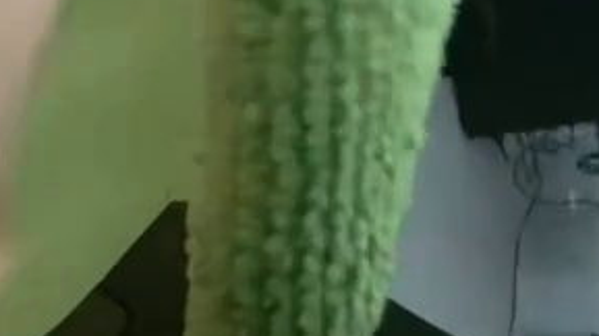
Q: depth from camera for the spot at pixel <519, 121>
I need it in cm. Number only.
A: 201.9
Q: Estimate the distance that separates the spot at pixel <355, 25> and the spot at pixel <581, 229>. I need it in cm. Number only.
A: 289.9
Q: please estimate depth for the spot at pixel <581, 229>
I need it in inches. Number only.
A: 109.0
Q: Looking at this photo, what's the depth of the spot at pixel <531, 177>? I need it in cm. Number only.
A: 254.7
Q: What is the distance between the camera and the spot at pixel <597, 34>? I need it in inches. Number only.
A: 73.8
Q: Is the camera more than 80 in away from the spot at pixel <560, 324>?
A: yep
